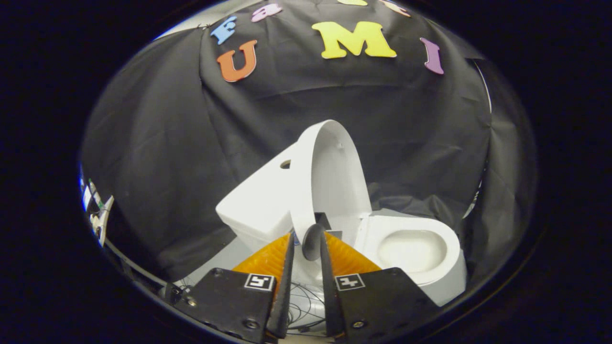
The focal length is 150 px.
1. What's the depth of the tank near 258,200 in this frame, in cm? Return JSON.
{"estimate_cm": 21.9}
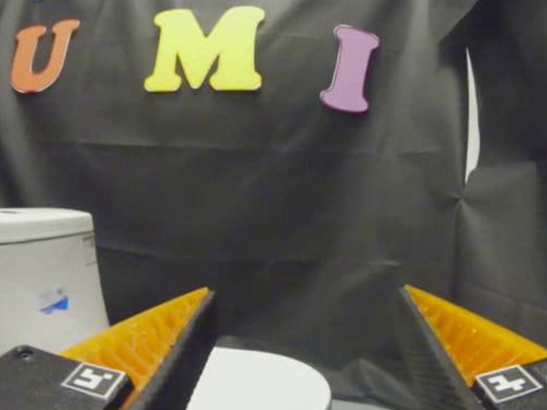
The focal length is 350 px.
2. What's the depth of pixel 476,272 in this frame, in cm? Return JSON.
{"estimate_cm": 76.1}
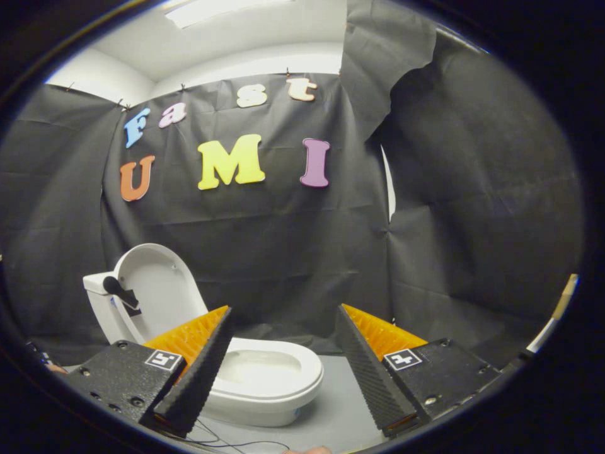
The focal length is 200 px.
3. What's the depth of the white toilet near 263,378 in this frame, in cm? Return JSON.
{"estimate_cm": 45.1}
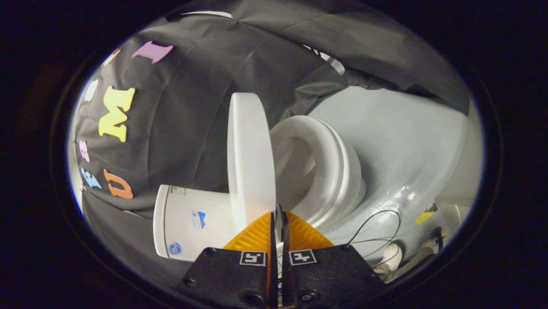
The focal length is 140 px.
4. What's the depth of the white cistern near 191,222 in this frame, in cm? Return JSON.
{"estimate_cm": 36.7}
